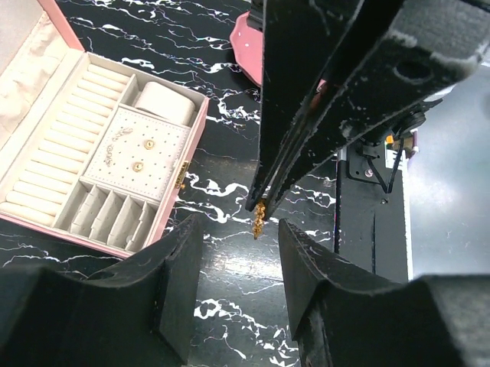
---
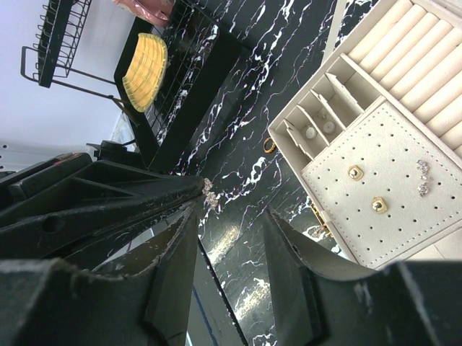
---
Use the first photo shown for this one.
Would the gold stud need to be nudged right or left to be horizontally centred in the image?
right
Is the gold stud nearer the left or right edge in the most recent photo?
right
